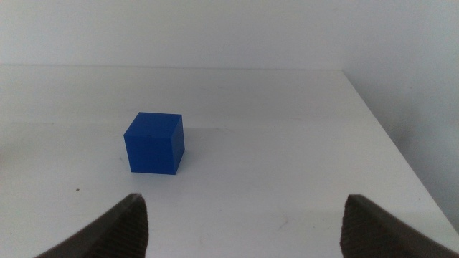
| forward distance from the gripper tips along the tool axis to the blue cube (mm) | 214 |
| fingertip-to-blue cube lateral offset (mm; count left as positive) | 85 |
